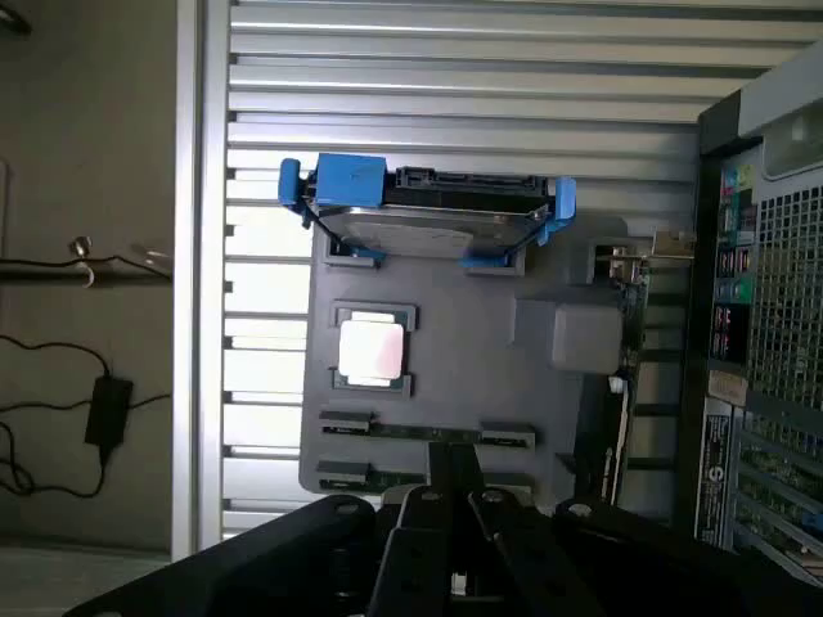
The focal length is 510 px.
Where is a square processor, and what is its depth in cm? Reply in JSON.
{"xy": [369, 343], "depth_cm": 33.9}
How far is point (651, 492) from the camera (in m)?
0.361
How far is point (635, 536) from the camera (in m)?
0.093
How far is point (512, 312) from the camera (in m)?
0.350
